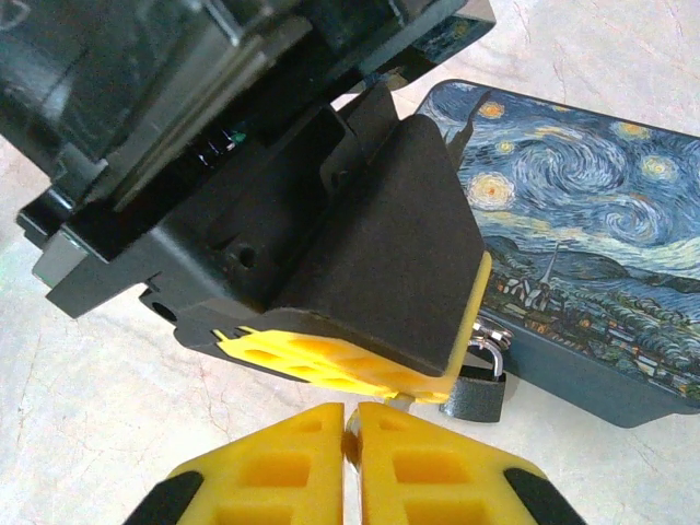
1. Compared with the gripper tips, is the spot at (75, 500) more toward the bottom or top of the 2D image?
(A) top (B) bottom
B
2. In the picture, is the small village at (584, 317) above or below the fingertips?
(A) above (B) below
A
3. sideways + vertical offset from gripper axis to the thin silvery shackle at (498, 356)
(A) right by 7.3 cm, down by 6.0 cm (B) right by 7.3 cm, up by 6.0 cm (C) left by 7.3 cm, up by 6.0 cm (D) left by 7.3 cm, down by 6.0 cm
A
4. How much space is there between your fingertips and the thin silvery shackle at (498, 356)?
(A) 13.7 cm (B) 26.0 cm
A
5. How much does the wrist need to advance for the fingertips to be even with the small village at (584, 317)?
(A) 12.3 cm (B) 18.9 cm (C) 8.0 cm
C
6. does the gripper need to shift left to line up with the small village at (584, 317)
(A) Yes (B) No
B
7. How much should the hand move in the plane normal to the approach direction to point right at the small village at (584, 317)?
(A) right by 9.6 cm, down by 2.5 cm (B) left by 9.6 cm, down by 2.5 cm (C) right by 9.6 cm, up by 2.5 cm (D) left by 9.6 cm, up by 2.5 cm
A
